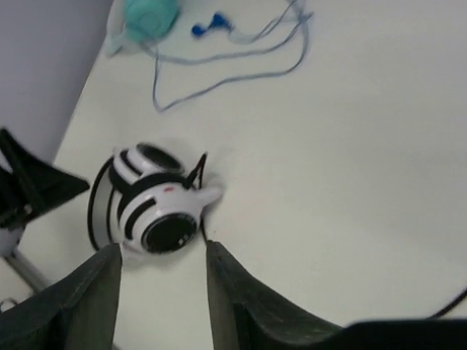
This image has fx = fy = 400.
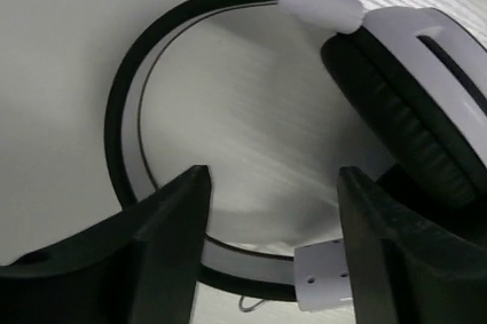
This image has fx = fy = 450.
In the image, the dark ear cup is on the right.
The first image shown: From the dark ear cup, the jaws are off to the right as seen in the photo.
